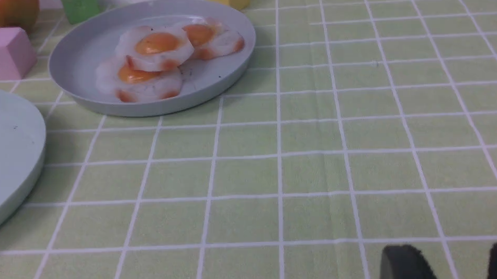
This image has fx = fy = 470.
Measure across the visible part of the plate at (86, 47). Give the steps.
Physical size: about 18.7 cm
Opposite edges: (52, 78), (255, 37)
Size in pixels = sqrt((255 - 52)^2 + (78 - 37)^2) = 207 px
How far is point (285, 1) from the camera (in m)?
0.530
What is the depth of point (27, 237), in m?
0.306
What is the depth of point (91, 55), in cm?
46.5
